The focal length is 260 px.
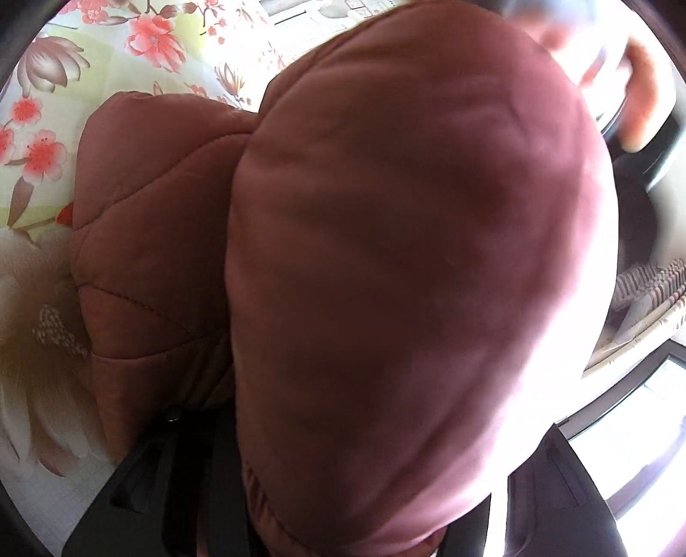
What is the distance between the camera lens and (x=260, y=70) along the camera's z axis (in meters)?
0.292

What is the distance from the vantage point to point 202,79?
0.183 m

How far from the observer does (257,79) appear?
296mm

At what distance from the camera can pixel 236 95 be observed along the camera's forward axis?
25.8 cm
